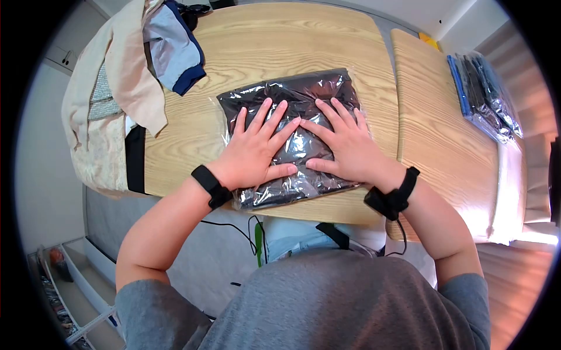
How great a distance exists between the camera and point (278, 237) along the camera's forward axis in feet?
1.696

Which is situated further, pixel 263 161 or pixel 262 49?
pixel 262 49

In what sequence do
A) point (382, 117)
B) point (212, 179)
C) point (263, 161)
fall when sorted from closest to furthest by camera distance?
point (212, 179), point (263, 161), point (382, 117)

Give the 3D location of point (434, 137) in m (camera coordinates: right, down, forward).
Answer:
(0.328, -0.101, 0.300)

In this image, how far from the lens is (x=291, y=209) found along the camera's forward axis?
0.315 meters

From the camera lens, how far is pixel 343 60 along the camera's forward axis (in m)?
0.314

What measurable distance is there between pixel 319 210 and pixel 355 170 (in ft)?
0.326

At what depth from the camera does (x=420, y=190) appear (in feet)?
0.682

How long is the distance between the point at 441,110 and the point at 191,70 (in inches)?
23.61

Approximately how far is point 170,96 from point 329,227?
53.6 centimetres

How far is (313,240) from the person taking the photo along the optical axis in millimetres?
451

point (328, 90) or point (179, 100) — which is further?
point (179, 100)

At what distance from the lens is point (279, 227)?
0.541m

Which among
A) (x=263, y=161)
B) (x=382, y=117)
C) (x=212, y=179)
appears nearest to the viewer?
(x=212, y=179)

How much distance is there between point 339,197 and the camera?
12.44 inches

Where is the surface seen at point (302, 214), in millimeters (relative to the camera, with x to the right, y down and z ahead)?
(22, 59, 318)

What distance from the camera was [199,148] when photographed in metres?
0.322

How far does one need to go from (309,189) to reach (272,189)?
2.29 inches

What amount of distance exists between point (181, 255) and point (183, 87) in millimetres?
1216

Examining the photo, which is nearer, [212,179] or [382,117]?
[212,179]

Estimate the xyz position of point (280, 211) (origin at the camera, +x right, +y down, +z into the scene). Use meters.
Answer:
(-0.017, 0.052, 0.318)

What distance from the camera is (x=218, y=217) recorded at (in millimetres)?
1080

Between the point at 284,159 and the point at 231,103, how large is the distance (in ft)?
0.452
